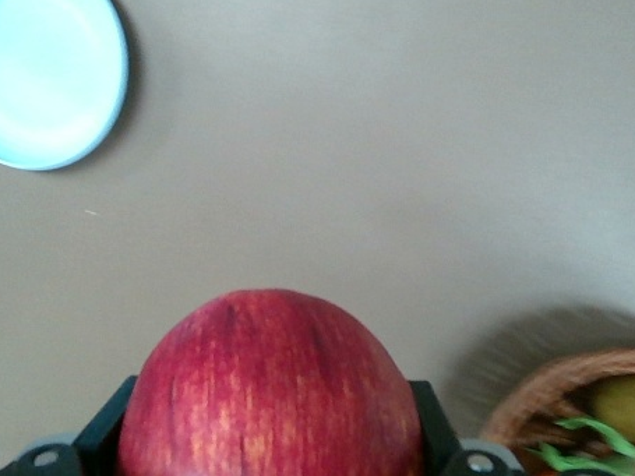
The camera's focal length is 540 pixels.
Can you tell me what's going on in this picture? A gripper is holding a large red apple above a plain surface, with a light blue plate in one corner and part of a woven basket in another.
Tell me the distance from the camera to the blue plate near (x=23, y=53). 49.4 centimetres
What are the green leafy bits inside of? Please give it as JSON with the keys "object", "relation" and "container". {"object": "green leafy bits", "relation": "in", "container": "brown woven basket"}
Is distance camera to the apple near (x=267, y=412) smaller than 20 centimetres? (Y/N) Y
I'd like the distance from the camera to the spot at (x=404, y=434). 11.8 centimetres
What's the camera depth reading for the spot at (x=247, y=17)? 46.7 centimetres
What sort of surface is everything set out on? A plain, smooth grey surface
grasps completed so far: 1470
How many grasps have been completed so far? So far, 1470 grasps have been completed.
